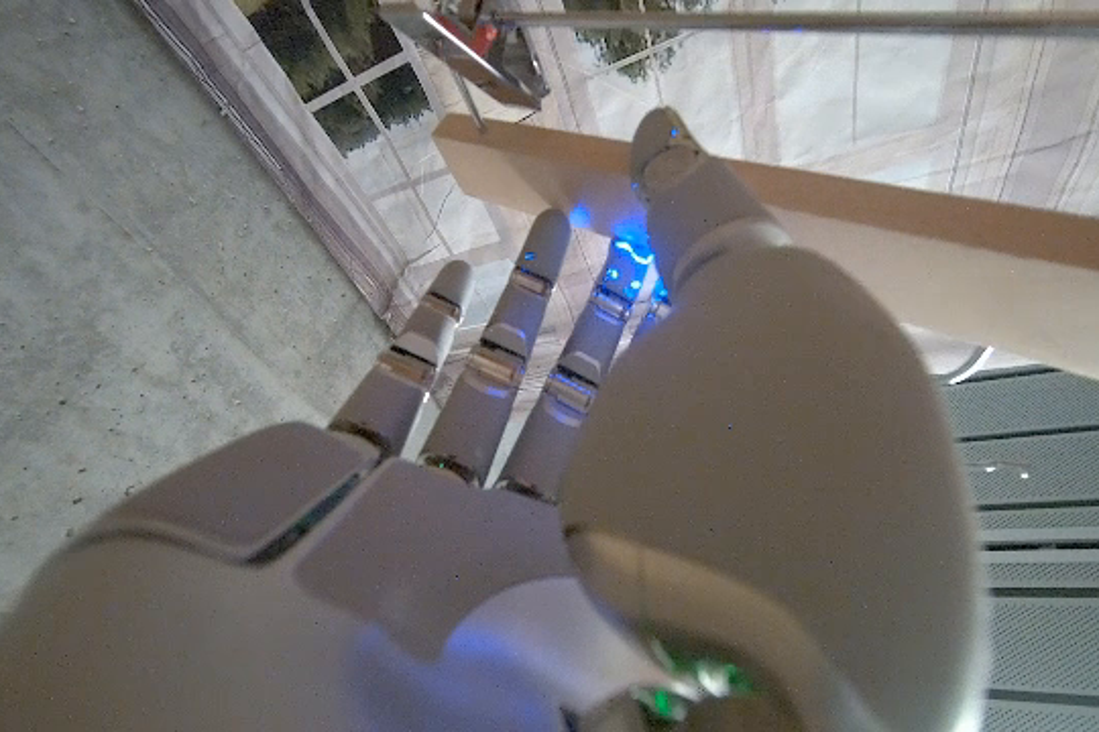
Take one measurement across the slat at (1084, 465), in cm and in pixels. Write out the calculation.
Physical span: about 16.2 cm
Edges: (1083, 434), (1086, 499)
Apparent span = sqrt((1086 - 1083)^2 + (499 - 434)^2) = 65 px
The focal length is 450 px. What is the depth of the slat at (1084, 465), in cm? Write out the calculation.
Depth = focal length * physical span / apparent span = 450 * 16.2 / 65 = 112.2 cm
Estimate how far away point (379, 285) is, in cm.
79.0
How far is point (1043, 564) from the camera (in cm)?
116.4
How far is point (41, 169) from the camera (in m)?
0.47
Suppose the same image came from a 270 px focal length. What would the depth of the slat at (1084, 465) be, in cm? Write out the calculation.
Depth = focal length * physical span / apparent span = 270 * 16.2 / 65 = 67.3 cm
